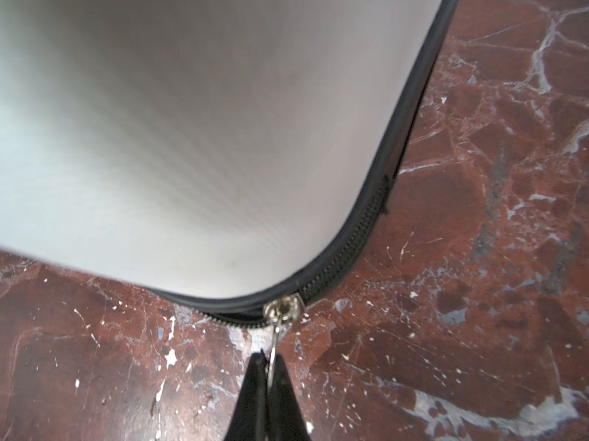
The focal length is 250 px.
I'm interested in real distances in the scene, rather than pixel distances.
The straight-line distance between the point at 515,328 and the point at 459,176 is 10.3 cm.
Relative to the camera, the point at 515,328 sits at a depth of 17.6 cm.
The photo places the point at 420,364 at a depth of 17.3 cm.
The point at 336,316 lies at roughly 18.4 cm from the camera.
The point at 459,176 has a depth from the camera of 21.1 cm.
In the real scene, the point at 336,316 and the point at 401,172 are separated by 12.0 cm, point to point.
The z-distance from the camera to the point at 545,174 is 20.6 cm.
The point at 401,172 is at a depth of 21.6 cm.
